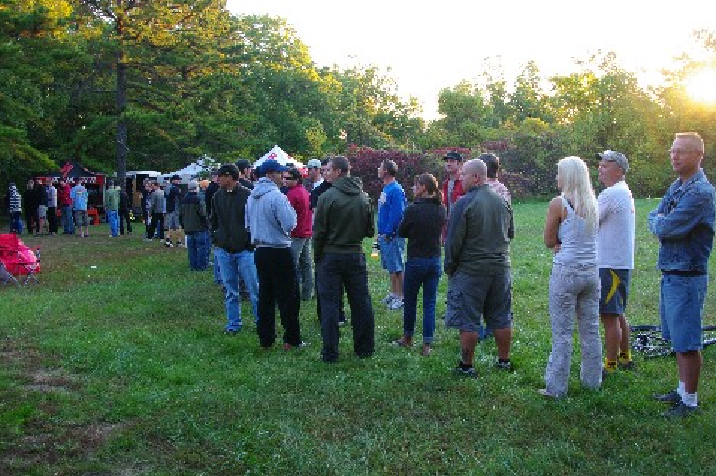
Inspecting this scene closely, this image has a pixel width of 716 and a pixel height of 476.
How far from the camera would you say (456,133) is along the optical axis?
163ft

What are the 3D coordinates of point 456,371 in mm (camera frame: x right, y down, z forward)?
(891, 1205, 6189)

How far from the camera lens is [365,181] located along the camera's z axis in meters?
31.8

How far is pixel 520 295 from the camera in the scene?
10.1m

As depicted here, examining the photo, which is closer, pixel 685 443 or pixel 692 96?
pixel 685 443

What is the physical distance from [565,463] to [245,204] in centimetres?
465

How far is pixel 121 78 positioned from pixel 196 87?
277 cm

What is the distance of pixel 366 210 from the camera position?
687cm

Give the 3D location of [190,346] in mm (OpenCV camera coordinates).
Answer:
(-1791, 1161, 7512)

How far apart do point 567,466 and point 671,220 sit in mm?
1894

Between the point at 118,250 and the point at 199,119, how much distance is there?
950 centimetres

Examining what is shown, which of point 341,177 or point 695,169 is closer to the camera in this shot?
point 695,169

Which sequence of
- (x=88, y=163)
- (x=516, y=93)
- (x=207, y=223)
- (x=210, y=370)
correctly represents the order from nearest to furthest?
(x=210, y=370)
(x=207, y=223)
(x=88, y=163)
(x=516, y=93)

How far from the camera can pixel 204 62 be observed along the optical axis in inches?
1053

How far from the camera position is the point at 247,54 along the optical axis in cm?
2882

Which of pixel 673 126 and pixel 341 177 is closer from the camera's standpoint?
pixel 341 177

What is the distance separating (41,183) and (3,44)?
614 centimetres

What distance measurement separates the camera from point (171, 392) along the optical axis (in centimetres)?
592

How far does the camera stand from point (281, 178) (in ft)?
27.6

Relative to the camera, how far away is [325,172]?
26.0ft

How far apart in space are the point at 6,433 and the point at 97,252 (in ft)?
43.5

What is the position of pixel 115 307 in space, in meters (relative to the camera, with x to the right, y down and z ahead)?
(-3.43, 0.98, 9.97)

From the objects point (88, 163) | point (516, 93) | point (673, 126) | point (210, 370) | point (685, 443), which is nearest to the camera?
point (685, 443)
